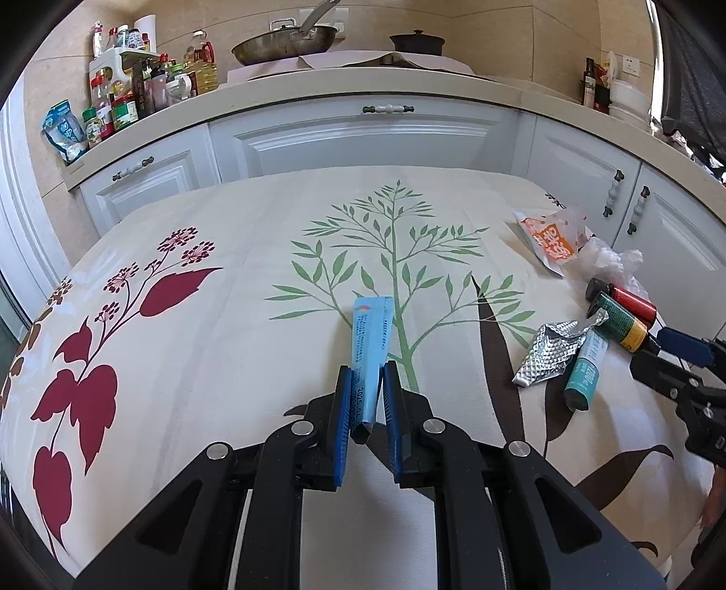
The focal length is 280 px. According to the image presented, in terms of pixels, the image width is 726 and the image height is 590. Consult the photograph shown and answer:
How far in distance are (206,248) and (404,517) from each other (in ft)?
0.914

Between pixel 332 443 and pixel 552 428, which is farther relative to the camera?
pixel 552 428

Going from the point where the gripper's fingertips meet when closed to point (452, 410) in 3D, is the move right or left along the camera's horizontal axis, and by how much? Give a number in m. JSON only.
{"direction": "right", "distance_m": 0.042}

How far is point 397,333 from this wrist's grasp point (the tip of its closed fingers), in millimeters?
40

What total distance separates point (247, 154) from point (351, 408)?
60.3cm

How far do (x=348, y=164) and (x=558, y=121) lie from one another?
1.856 feet

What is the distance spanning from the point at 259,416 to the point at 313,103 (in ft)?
1.948

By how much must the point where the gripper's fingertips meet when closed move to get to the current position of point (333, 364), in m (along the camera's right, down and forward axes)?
(-0.018, -0.003, 0.017)

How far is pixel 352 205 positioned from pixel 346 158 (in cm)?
37.3

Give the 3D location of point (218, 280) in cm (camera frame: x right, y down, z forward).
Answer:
(-12.2, -2.0, 20.4)

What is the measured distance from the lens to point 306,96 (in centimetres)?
44.5

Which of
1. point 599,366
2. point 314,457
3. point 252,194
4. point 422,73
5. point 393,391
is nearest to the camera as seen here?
point 314,457

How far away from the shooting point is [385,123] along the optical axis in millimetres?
542

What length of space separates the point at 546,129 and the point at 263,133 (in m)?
0.710

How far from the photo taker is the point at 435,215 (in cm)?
26.8

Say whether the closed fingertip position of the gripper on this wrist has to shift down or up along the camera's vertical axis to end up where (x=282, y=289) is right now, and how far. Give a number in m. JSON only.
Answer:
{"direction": "up", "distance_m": 0.046}

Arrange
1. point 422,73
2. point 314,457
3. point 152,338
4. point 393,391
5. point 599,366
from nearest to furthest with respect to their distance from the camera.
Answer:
point 314,457 → point 393,391 → point 599,366 → point 152,338 → point 422,73

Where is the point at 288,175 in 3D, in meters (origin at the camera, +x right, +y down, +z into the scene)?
(-0.121, -0.199, 0.384)

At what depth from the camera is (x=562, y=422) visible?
0.112 metres

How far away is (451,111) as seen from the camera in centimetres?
55.0

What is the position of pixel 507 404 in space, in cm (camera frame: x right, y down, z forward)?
(7.3, 5.2, 12.5)

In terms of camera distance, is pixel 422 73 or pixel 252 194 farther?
pixel 422 73

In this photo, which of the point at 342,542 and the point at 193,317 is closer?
the point at 342,542

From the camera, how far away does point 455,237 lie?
0.238 m

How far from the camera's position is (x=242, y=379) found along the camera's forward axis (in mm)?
140

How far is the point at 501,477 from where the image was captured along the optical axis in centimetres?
6.1

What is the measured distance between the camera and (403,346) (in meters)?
0.155
